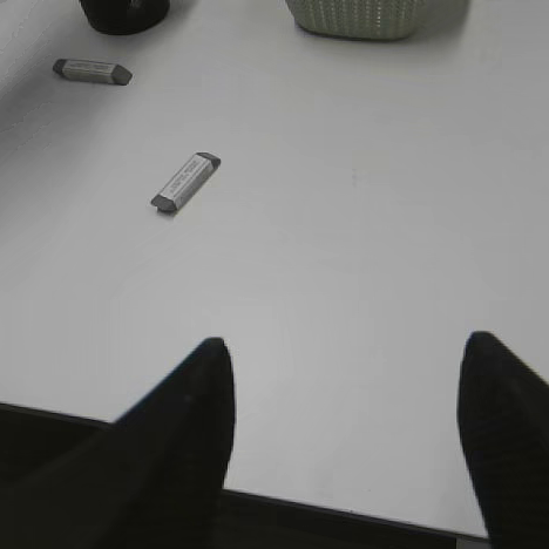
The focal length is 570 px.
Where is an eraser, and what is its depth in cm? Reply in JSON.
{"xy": [87, 70], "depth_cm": 49.4}
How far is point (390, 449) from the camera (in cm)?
32.8
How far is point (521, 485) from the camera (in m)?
0.09
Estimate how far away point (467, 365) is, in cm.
11.3
